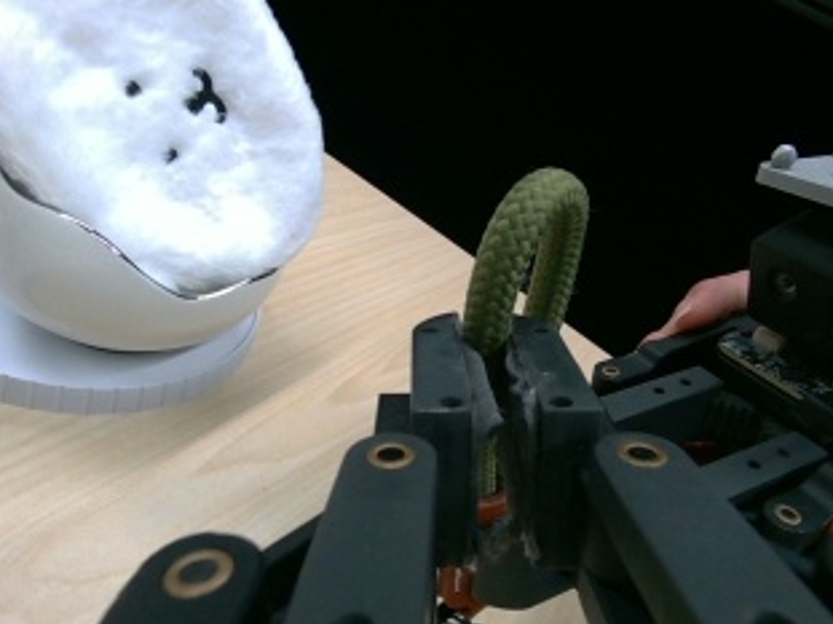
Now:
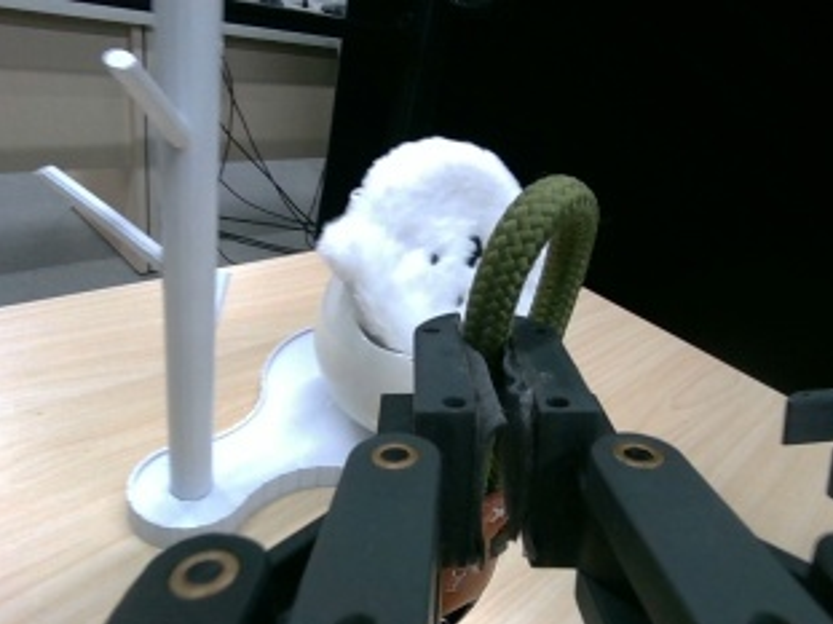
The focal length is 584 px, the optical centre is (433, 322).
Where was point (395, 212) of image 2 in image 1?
[60, 2]
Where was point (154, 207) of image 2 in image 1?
out of view
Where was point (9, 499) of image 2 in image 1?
out of view
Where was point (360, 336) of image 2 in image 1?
out of view
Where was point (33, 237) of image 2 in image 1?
out of view
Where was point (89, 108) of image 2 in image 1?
out of view
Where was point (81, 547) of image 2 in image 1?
out of view
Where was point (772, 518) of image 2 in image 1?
hidden
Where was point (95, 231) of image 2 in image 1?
out of view
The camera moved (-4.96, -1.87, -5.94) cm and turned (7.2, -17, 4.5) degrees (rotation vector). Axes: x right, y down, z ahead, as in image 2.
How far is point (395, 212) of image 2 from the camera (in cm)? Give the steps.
Same point in image 1: (60, 2)
Lens distortion: small
With the camera's turn undone = (60, 2) rotated by (-7.2, 17, -4.5) degrees = (266, 143)
Parallax in x = 266 − 395 = -129 px
Pixels from centre = 266 − 433 = -167 px
Depth = (focal length × move right − pixels from centre × move ahead) ÷ parallax = (584 × (-4.96) − (-167) × (-5.94)) ÷ (-129) = (-2896.64 − 991.98) ÷ (-129) = -3888.62 ÷ (-129) = 30.1 cm
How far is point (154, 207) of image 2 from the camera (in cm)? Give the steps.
Same point in image 1: out of view, so can't triangulate
Depth by eye ≈ 161.1 cm
